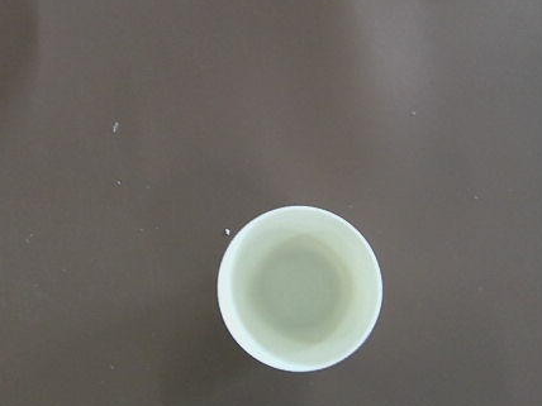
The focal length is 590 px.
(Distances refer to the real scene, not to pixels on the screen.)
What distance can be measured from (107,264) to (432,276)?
0.20 m

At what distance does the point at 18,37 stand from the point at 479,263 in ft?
1.13

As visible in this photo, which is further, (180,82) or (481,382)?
(180,82)

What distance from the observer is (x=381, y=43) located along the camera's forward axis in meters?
0.40

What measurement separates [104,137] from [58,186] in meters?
0.04

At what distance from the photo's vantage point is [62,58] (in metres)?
0.40

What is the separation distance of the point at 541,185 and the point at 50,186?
12.45 inches

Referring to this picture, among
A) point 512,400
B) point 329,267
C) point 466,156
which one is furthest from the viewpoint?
point 466,156

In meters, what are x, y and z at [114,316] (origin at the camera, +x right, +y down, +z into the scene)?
(-0.099, 0.072, 0.369)

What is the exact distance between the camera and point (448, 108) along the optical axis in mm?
386

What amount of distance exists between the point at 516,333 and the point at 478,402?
48 mm

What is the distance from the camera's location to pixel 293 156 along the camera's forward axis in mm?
384

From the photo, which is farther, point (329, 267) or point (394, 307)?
point (394, 307)

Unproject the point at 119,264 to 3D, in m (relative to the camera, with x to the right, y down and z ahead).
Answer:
(-0.097, 0.040, 0.375)

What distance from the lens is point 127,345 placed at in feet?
1.20

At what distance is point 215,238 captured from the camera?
37.6 cm

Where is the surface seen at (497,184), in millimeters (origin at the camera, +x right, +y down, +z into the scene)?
(142, -12, 376)

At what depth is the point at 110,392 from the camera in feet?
1.18

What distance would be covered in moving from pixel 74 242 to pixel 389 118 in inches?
8.66

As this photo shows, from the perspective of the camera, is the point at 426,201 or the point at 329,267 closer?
the point at 329,267

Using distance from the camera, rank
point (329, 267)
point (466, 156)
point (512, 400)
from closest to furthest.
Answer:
point (329, 267) < point (512, 400) < point (466, 156)

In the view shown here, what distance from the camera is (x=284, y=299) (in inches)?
12.29

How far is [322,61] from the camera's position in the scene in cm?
39.5
